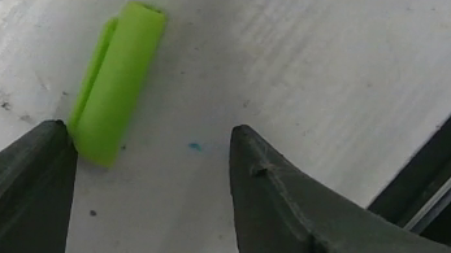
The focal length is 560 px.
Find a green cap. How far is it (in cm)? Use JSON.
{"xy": [120, 78], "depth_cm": 14.3}
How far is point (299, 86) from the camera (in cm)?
15.3
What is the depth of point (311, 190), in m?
0.096
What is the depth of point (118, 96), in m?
0.144
